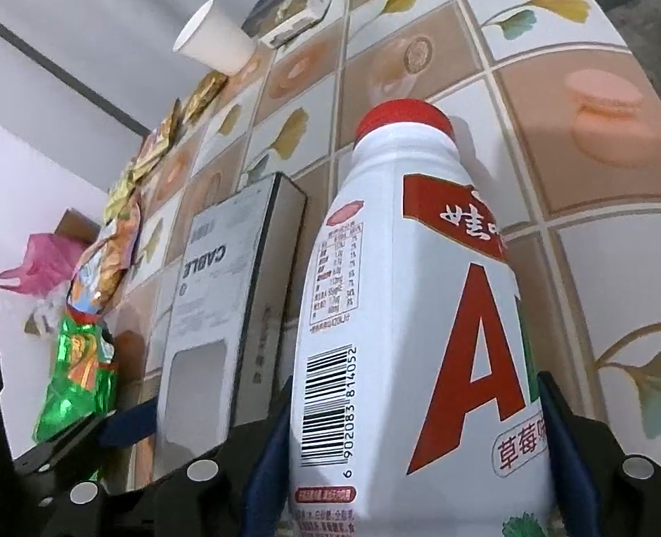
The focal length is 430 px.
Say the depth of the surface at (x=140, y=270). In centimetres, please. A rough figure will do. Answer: 41 cm
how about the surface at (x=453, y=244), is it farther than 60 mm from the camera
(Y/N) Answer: Y
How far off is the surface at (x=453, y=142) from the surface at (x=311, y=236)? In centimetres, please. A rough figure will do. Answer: 10 cm
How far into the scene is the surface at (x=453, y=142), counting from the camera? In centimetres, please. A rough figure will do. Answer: 14 cm
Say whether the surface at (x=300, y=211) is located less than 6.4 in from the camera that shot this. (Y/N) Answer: N
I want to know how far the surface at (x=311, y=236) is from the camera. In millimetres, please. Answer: 224 mm
